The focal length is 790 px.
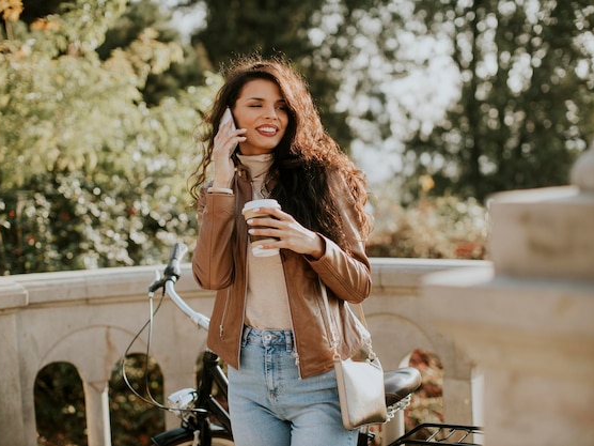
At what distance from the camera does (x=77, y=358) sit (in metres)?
4.02

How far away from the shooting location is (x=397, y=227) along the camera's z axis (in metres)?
7.93

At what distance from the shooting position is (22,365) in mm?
3886

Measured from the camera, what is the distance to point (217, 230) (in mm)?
2632

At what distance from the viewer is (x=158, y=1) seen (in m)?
16.3

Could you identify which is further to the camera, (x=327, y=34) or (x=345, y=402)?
(x=327, y=34)

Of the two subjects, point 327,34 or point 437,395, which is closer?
point 437,395

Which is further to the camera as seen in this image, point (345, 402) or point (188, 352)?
point (188, 352)

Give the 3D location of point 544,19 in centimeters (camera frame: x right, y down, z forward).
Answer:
(526, -432, 1692)

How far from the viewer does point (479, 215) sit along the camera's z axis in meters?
10.1

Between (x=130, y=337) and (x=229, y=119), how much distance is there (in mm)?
1783

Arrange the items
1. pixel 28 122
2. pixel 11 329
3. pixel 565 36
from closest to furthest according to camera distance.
pixel 11 329
pixel 28 122
pixel 565 36

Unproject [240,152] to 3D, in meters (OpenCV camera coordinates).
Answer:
(-0.20, -0.26, 2.89)

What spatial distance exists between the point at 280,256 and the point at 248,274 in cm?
13

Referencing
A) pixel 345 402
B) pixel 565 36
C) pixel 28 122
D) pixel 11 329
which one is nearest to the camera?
pixel 345 402

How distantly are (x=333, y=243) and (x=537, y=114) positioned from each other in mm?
15695

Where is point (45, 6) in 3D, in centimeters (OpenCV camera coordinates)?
(-240, -206, 752)

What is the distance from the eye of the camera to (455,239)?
7.95 m

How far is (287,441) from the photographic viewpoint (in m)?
2.65

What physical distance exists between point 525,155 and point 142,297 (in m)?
14.6

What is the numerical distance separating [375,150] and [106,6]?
1345 centimetres

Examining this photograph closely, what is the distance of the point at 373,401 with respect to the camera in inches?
101

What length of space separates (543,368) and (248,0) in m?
17.7
